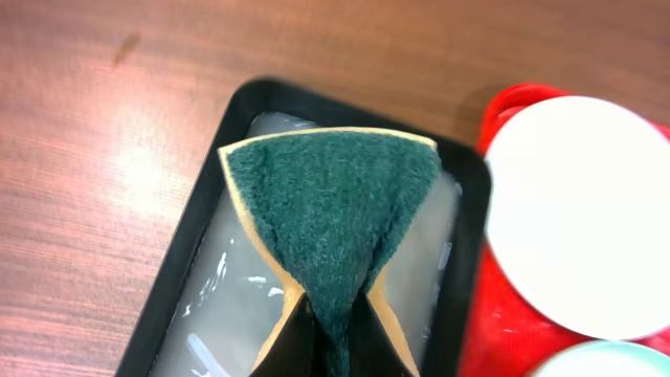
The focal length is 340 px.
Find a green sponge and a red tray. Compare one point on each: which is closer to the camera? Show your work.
Green sponge: pixel (333, 184), depth ≈ 8.6 cm
Red tray: pixel (515, 338), depth ≈ 25.0 cm
Depths: 8.6 < 25.0
Closer to the camera: green sponge
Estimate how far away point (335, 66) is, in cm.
28.4
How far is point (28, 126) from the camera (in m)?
0.242
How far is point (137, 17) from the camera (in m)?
0.272
